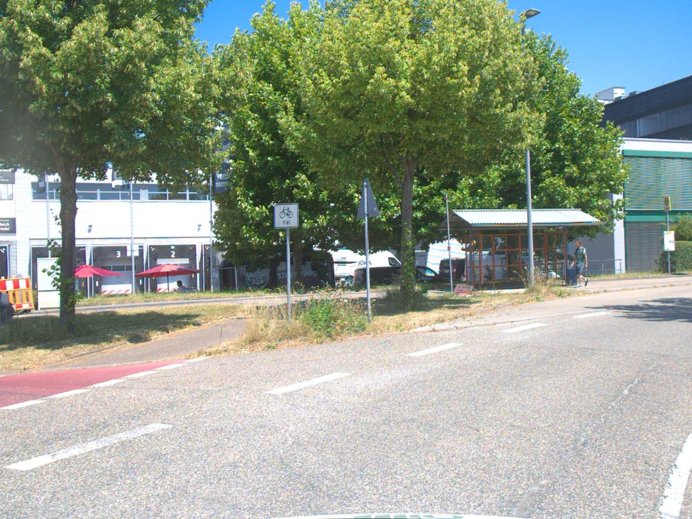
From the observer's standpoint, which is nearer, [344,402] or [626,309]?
[344,402]

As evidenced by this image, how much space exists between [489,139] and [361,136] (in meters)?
3.16

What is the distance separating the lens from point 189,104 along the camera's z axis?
43.0 feet

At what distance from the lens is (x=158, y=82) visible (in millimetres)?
13261

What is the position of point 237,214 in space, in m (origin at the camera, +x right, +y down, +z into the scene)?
(-3.99, -1.57, 25.91)

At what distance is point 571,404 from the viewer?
22.7 feet

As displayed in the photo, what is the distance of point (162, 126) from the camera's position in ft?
47.1

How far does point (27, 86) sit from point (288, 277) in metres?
18.1

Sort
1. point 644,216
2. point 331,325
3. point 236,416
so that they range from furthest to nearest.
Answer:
point 644,216 > point 331,325 > point 236,416

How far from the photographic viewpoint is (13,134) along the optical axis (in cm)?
1411

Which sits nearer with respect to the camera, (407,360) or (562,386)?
(562,386)

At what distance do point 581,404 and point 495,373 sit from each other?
1748mm

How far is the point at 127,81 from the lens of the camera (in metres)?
12.6

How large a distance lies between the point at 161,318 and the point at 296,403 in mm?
11766

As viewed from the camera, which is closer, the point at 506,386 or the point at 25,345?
the point at 506,386

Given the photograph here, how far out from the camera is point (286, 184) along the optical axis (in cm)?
2470

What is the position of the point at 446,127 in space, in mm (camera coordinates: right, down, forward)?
(2219, -2764, 15287)

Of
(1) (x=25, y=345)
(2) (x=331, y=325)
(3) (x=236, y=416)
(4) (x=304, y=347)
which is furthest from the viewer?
(1) (x=25, y=345)

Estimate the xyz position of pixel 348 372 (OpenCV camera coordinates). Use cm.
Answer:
(4, 138, 899)

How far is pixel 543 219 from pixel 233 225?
1221 cm

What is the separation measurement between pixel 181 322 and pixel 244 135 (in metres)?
10.1

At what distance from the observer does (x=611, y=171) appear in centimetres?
2864

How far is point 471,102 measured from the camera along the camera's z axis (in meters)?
14.6
